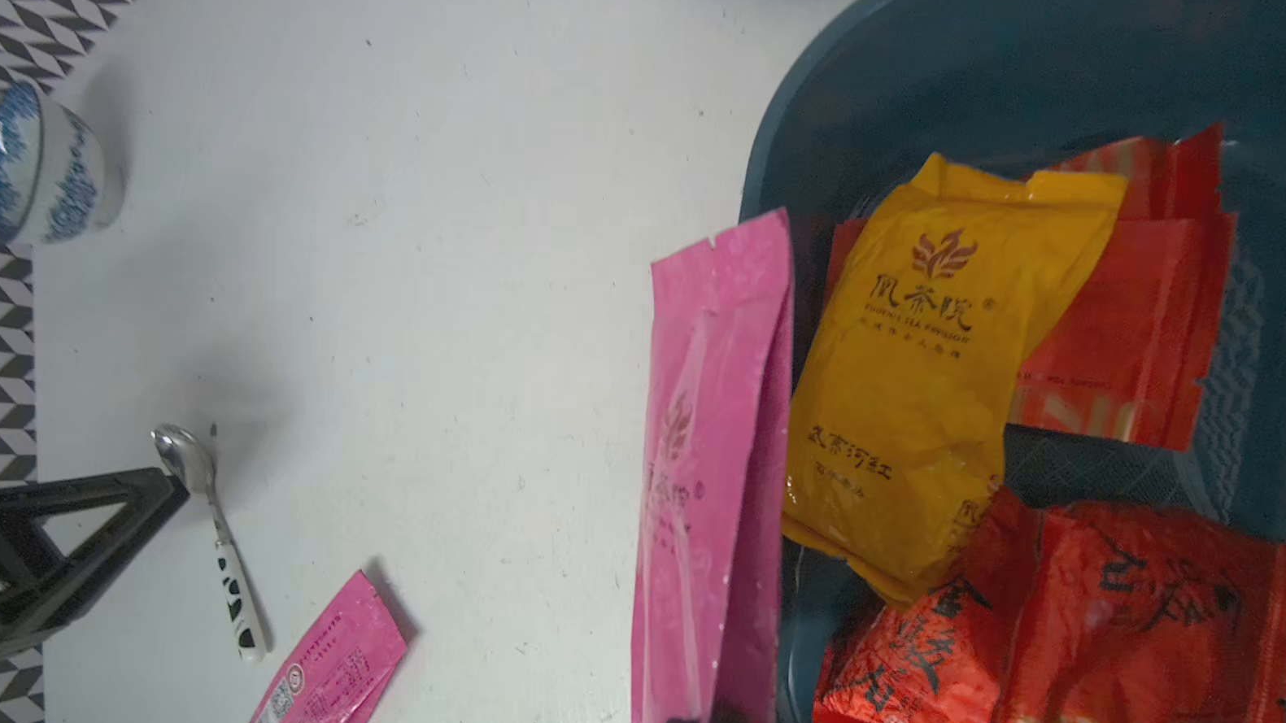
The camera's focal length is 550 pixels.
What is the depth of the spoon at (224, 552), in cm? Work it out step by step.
Real size ≈ 16.5 cm
Edges: (172, 424), (265, 652)
Size in pixels = √((265 − 172)² + (652 − 424)²) = 246 px
Depth = focal length × real size / size in pixels = 550 × 16.5 / 246 = 36.9 cm
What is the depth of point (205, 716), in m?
0.361
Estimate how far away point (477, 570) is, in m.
0.265
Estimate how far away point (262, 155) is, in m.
0.354
